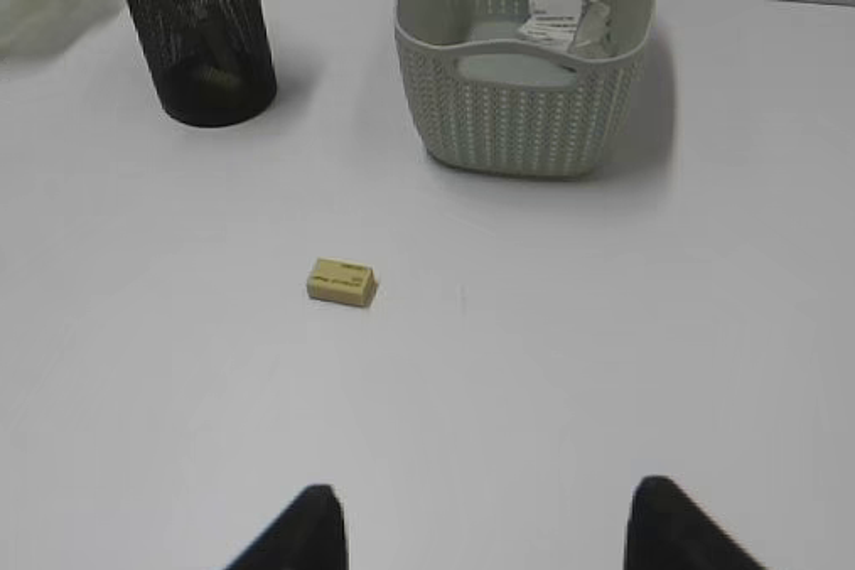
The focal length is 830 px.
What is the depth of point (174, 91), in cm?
52.5
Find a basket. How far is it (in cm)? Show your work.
Pixel: (501, 105)
Endpoints: (405, 88), (631, 88)
Size in the image = 631 − 405 = 226 px
Physical size ≈ 12.9 cm
Depth = focal length × physical size / size in the image = 830 × 12.9 / 226 = 47.4 cm
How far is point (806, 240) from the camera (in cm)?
48.0
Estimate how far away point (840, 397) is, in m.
0.412
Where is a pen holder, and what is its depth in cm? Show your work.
Pixel: (204, 46)
Endpoints: (148, 69), (267, 45)
Size in the image = √((267 − 148)² + (69 − 45)²) = 121 px
Physical size ≈ 7.4 cm
Depth = focal length × physical size / size in the image = 830 × 7.4 / 121 = 50.8 cm
